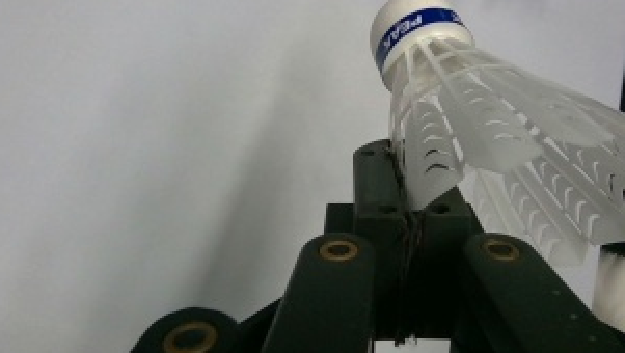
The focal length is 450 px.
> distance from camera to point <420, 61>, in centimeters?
Approximately 9 cm.
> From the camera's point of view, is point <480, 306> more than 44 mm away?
Yep.
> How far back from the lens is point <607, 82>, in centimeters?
Approximately 27 cm.
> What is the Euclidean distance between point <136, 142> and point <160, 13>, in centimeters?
Approximately 8 cm.
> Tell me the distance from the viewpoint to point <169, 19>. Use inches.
Approximately 10 in.
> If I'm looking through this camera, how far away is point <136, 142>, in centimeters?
Approximately 25 cm.
